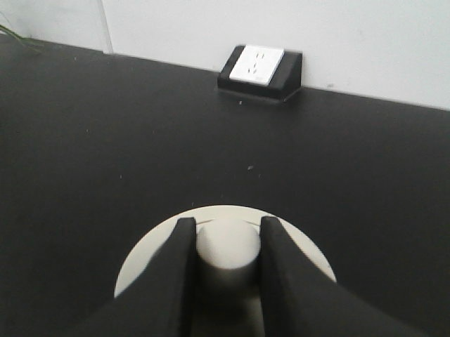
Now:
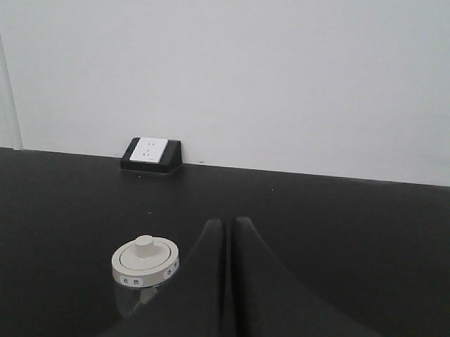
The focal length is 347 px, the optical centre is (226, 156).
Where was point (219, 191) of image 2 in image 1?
[359, 140]
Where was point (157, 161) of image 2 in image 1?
[267, 82]
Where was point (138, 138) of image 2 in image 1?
[242, 47]
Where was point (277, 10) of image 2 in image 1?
out of view
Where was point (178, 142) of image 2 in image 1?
[299, 54]
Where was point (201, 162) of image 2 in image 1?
[330, 86]
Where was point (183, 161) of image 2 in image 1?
[303, 83]
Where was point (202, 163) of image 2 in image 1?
[331, 89]
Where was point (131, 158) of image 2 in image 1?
[232, 75]
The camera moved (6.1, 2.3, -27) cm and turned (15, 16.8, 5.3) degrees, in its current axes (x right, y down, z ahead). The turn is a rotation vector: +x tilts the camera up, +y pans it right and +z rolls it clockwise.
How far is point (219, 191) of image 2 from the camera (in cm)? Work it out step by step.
Match in image 1: (359, 140)
Lens distortion: small
Corrected for the turn = (359, 140) rotated by (-15, -16.8, -5.3) degrees = (255, 223)
Shift in x = 255 - 219 = 36 px
Pixels from centre = 255 - 226 = 29 px
Depth = (focal length * move right - pixels from centre * move ahead) / shift = (347 * 6.1 - 29 * (-27)) / 36 = (2116.7 - (-783)) / 36 = 2899.7 / 36 = 80.5 cm
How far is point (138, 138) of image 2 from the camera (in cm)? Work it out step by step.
Match in image 1: (242, 47)
Lens distortion: small
Corrected for the turn = (242, 47) rotated by (-15, -16.8, -5.3) degrees = (134, 144)
Shift in y = 144 - 138 = 6 px, too small to triangulate
Depth ~ 100.5 cm
